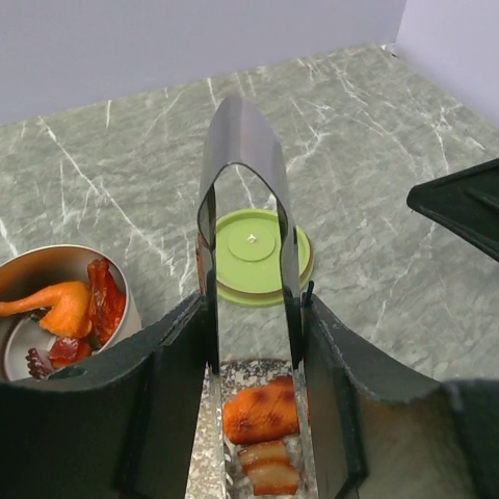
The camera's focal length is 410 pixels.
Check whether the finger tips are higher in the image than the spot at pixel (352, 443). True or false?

true

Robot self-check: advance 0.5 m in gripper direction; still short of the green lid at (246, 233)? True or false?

false

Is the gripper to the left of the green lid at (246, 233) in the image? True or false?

false

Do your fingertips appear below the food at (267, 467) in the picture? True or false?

false

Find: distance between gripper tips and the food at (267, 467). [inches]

7

